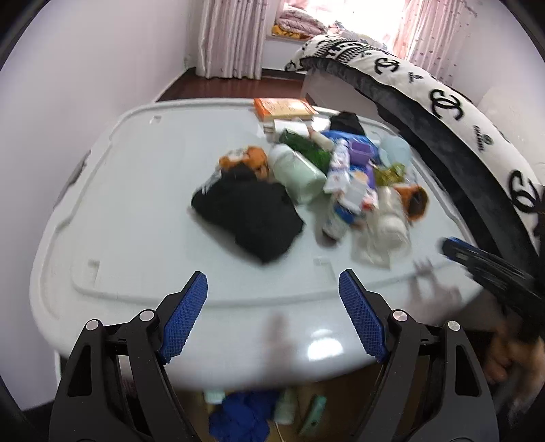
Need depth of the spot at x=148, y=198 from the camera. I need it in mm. 206 mm
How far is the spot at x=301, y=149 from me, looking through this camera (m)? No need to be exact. 0.26 m
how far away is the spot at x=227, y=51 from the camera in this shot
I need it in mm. 1249 mm
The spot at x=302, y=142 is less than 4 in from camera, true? no
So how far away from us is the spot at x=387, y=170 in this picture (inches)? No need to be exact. 11 in
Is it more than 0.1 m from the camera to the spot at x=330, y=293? yes
